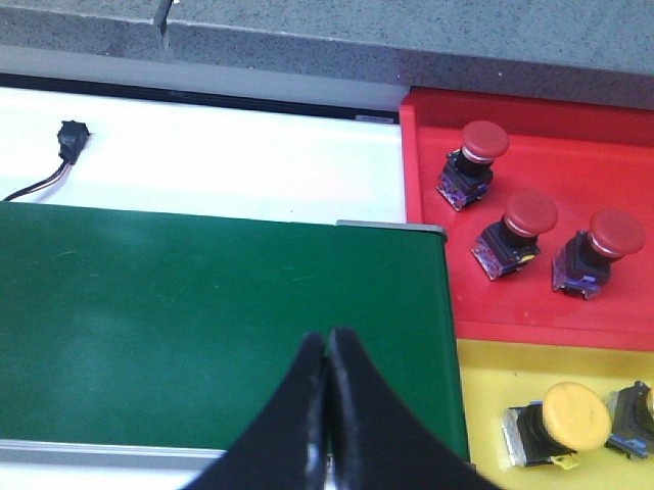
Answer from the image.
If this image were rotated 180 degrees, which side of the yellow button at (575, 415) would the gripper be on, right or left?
right
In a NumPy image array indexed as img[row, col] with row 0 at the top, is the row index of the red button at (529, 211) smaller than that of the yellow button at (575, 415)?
yes
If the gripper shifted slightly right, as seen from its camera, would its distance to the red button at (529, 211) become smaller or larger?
smaller
